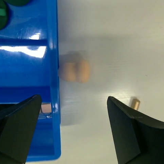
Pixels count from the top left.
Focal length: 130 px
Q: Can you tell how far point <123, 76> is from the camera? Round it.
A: about 26 cm
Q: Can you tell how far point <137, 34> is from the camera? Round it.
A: about 24 cm
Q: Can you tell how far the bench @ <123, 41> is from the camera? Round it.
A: about 24 cm
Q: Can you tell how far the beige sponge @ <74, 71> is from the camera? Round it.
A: about 25 cm
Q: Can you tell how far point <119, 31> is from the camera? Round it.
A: about 24 cm
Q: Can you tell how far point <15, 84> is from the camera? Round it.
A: about 24 cm
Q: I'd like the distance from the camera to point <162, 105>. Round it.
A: about 30 cm
